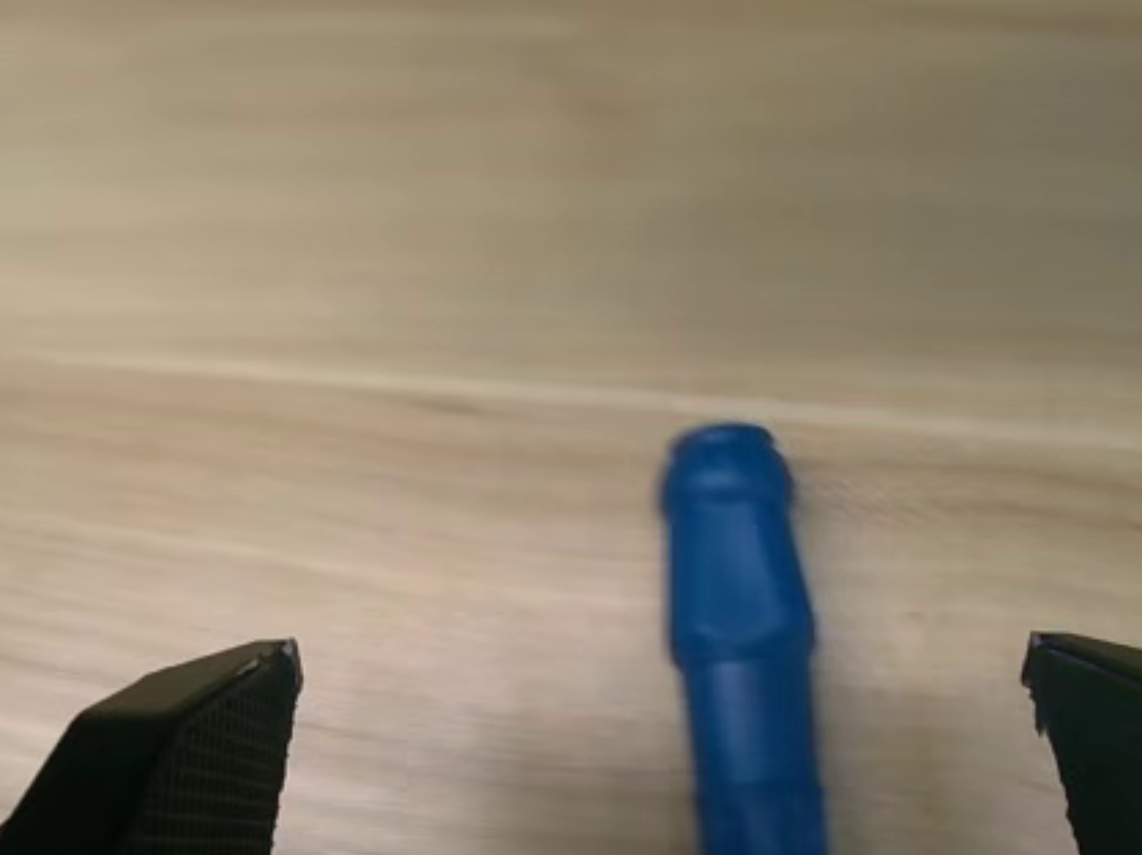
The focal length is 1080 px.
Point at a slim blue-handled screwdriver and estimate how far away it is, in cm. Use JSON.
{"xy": [736, 588], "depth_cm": 15.4}
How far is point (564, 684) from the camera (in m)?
0.16
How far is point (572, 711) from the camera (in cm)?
16.3
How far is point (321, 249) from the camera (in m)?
0.19
